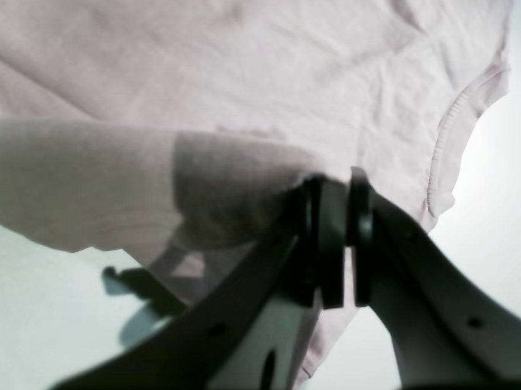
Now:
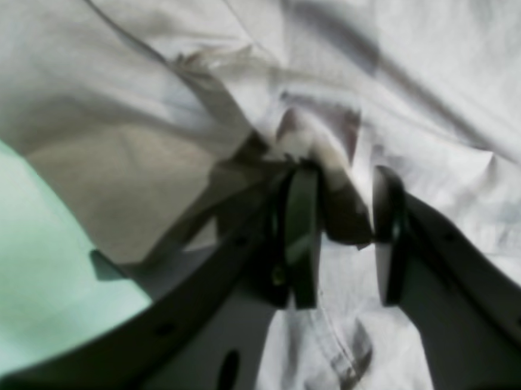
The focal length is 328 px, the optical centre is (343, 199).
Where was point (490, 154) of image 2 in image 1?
out of view
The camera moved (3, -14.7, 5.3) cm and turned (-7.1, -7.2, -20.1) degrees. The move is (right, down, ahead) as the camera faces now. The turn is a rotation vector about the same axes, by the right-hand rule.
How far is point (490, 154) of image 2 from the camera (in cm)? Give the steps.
In image 1: out of view, so can't triangulate
Estimated depth ≈ 13.9 cm
